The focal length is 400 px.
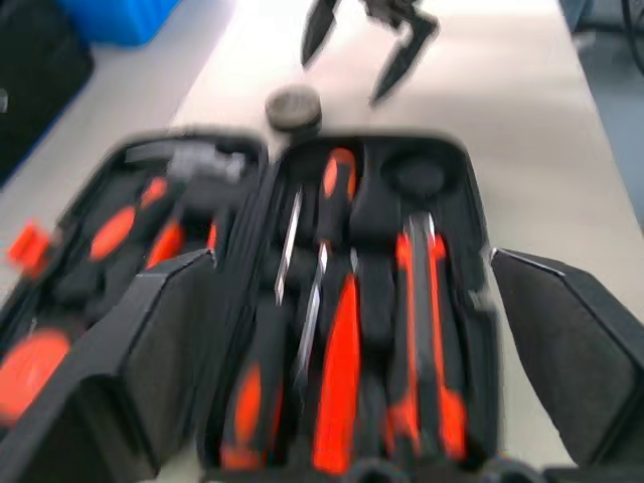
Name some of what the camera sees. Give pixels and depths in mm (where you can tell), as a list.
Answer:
- table (492,110)
- tape roll (293,106): 369 mm
- tool case (252,200): 276 mm

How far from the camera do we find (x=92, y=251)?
0.864 feet

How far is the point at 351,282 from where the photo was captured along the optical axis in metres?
0.233

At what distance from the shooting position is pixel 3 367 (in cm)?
21.7

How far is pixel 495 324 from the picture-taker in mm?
203

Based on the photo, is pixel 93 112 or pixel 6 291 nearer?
pixel 6 291

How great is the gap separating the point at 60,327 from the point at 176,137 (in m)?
0.172

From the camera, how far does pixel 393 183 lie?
27.8 centimetres

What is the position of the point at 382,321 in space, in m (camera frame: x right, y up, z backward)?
(0.033, -0.043, -0.217)

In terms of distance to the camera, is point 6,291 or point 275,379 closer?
point 275,379

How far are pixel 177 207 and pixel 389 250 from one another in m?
0.153

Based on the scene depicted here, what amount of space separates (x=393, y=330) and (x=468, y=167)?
5.10 inches

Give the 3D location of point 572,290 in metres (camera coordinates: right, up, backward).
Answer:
(0.046, -0.009, -0.073)

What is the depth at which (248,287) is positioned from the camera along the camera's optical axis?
0.235m

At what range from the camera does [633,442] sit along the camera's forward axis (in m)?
0.060

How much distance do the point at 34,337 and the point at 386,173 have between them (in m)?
0.243

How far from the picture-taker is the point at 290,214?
278 millimetres

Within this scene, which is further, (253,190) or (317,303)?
(253,190)
